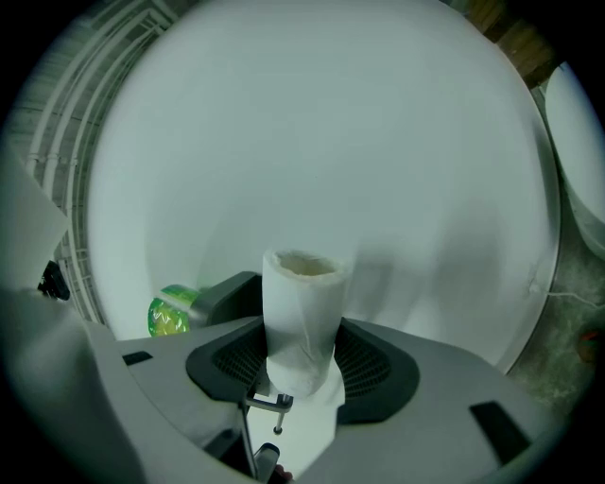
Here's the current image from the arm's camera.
Would you say the spot at x=252, y=282 or the spot at x=217, y=239 is farther from the camera? Reply in plain English. The spot at x=217, y=239 is further.
Depth-wise, the spot at x=364, y=158 or the spot at x=238, y=218: which comes first? Reply in plain English. The spot at x=364, y=158, by the look of it.
The spot at x=226, y=159 is how far from the camera? Reply in plain English. About 16.1 centimetres from the camera.
